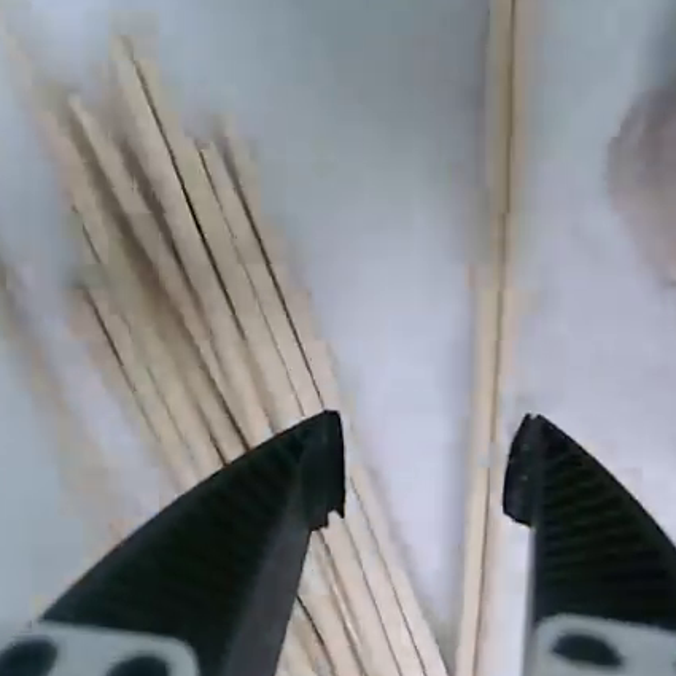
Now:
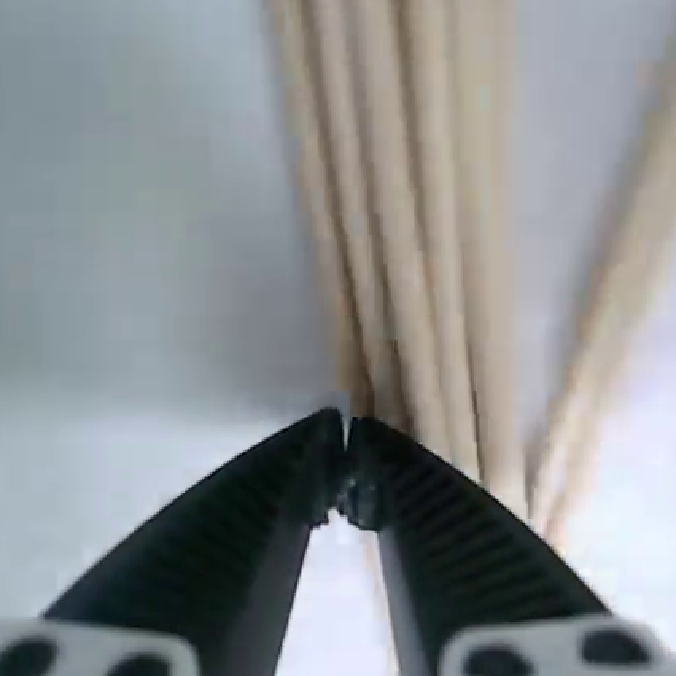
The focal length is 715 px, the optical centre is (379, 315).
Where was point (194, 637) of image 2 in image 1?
on the gripper
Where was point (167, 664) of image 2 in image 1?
on the gripper
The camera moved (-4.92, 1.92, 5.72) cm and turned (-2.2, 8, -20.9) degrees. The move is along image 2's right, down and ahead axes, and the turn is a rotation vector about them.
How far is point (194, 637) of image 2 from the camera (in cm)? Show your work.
Same point in image 1: it moves with the camera, so can't triangulate
Estimated depth ≈ 8.1 cm
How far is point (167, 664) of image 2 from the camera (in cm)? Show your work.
Same point in image 1: it moves with the camera, so can't triangulate
Estimated depth ≈ 7.3 cm
